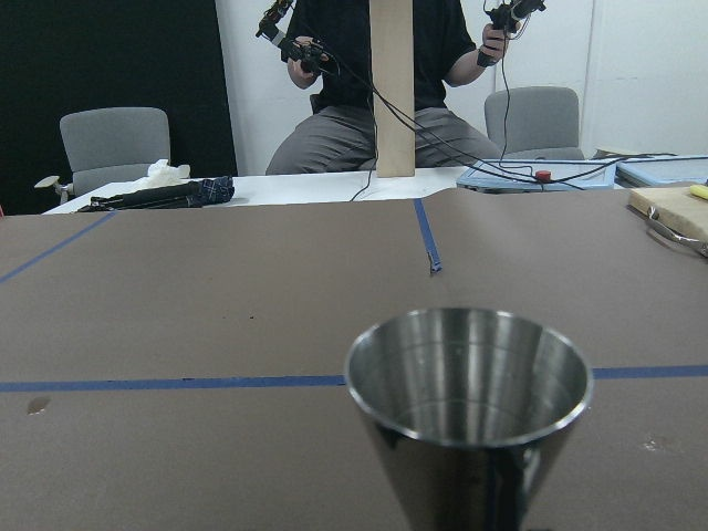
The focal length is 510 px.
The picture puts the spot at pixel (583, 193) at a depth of sixty-four centimetres.
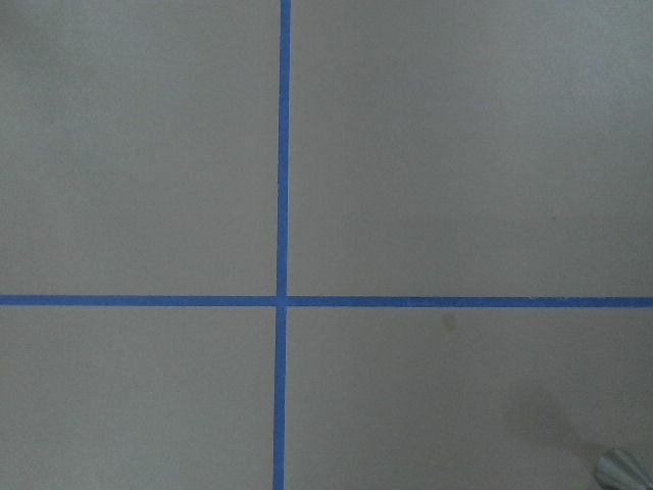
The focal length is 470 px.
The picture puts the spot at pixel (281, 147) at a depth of forty-six centimetres.
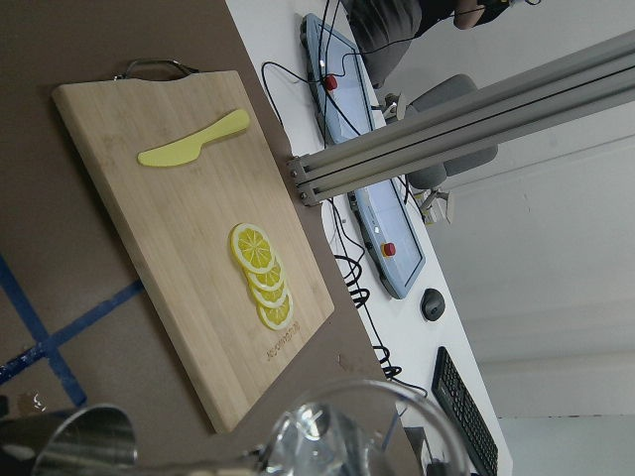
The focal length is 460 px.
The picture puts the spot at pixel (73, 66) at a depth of thirty-nine centimetres.
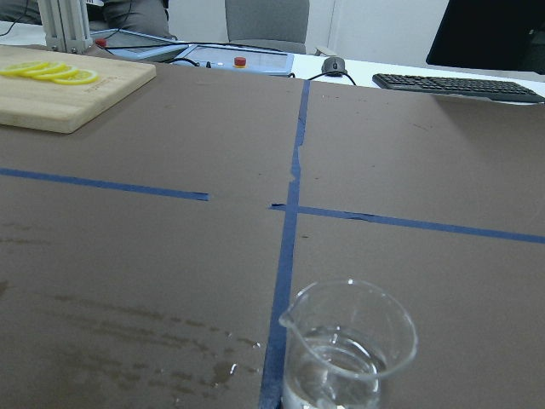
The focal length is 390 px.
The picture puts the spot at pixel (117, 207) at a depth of thirty-one centimetres.
